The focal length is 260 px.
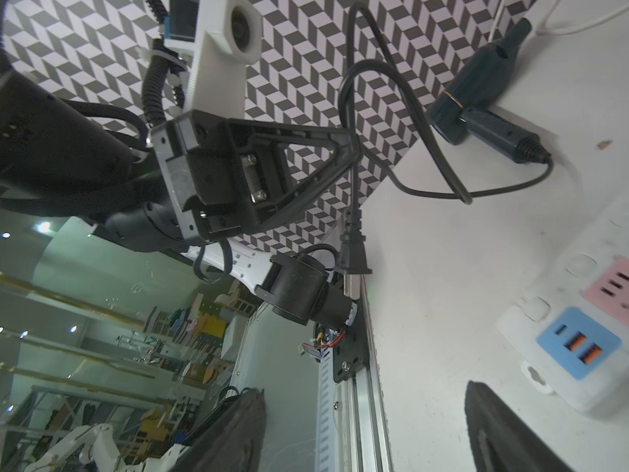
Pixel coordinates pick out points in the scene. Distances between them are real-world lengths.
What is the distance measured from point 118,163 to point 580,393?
33.5 cm

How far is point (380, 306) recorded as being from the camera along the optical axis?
0.36 meters

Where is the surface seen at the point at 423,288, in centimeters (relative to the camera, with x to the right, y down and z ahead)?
(13.4, 6.0, 30.6)

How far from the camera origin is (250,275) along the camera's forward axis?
1.251 feet

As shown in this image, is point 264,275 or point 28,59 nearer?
point 264,275

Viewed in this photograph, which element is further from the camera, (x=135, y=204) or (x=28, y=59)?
(x=28, y=59)

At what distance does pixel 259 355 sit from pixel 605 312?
60.9 centimetres

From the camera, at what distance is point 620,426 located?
0.13 metres

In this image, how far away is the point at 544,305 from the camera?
0.575ft

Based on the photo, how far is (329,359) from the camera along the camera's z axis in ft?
1.29

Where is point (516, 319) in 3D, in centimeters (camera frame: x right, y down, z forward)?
(15.6, 6.0, 18.6)

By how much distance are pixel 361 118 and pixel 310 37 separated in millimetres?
161

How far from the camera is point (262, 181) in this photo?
0.18 metres

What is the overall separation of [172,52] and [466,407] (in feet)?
0.82

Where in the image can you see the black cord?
(354, 192)

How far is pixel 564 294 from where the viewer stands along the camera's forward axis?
0.553ft

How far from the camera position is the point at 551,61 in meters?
0.30

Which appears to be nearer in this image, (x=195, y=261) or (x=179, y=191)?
(x=179, y=191)
